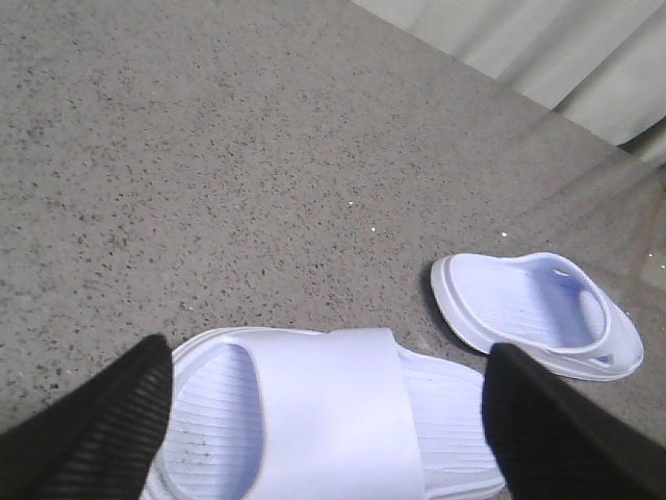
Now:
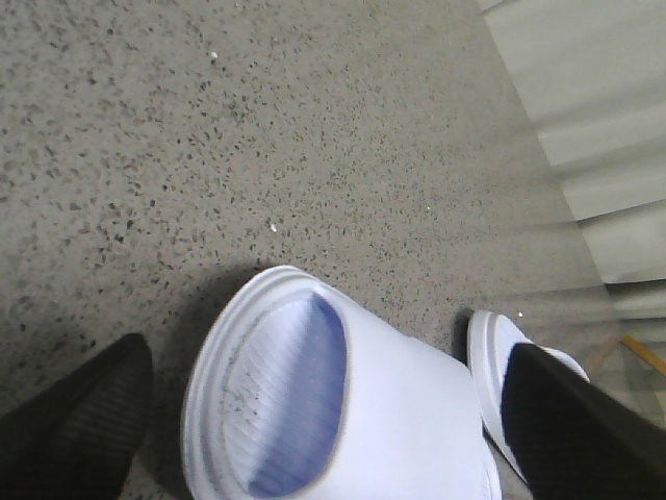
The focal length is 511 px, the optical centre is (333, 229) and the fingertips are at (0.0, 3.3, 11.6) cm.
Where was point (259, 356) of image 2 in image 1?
[193, 413]
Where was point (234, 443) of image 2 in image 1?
[189, 484]
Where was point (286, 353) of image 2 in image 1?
[225, 398]
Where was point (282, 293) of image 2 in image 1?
[192, 359]
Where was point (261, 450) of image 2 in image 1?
[224, 478]
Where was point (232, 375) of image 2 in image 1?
[167, 440]
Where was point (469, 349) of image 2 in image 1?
[437, 299]
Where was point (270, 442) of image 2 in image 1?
[230, 469]
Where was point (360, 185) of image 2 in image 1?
[266, 226]
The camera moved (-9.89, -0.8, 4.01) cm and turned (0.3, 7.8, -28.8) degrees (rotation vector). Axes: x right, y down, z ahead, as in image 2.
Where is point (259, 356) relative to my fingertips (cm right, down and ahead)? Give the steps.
Match in image 1: (193, 413)
Lens distortion: small
With the camera's turn undone = (193, 413) rotated by (-0.3, -7.8, 28.8) degrees = (39, 313)
Parallax in x = 39 - 259 = -220 px
Pixels from centre = 39 - 333 = -294 px
Depth = (focal length * move right - pixels from centre * move ahead) / parallax = (511 * (-9.89) - (-294) * 4.01) / (-220) = (-5053.79 - (-1178.94)) / (-220) = -3874.85 / (-220) = 17.6 cm
Right of the camera = (x - centre x) * depth / focal length = (259 - 333) * 17.6 / 511 = -2.5 cm
Down from the camera = (y - centre y) * depth / focal length = (356 - 229) * 17.6 / 511 = 4.4 cm
Offset = (right, down, depth) - fingertips = (-2.5, 4.4, 17.6) - (0.0, 3.3, 11.6) = (-2.5, 1.1, 6.0) cm
Between the fingers? no
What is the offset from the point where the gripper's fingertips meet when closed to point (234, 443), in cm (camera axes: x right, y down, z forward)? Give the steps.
Match in image 1: (189, 484)
Lens distortion: small
With the camera's turn undone = (189, 484) rotated by (-0.3, -7.8, 28.8) degrees = (-3, 378)
Parallax in x = -3 - 234 = -237 px
Pixels from centre = -3 - 333 = -336 px
Depth = (focal length * move right - pixels from centre * move ahead) / parallax = (511 * (-9.89) - (-336) * 4.01) / (-237) = (-5053.79 - (-1347.36)) / (-237) = -3706.43 / (-237) = 15.6 cm
Right of the camera = (x - centre x) * depth / focal length = (234 - 333) * 15.6 / 511 = -3.0 cm
Down from the camera = (y - centre y) * depth / focal length = (443 - 229) * 15.6 / 511 = 6.5 cm
Offset = (right, down, depth) - fingertips = (-3.0, 6.5, 15.6) - (0.0, 3.3, 11.6) = (-3.0, 3.2, 4.0) cm
Between the fingers? no
